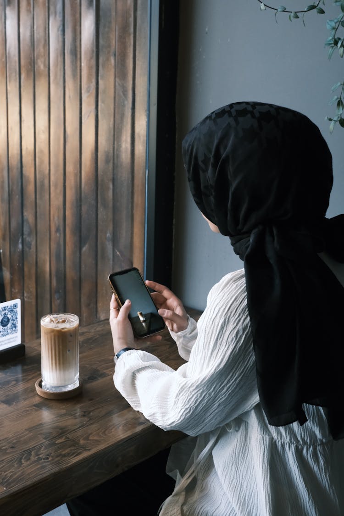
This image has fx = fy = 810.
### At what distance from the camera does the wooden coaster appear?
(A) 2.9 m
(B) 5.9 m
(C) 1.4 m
C

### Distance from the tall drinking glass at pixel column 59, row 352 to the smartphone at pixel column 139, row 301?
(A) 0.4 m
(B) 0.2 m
B

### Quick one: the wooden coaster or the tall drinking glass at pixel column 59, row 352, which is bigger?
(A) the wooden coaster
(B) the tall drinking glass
B

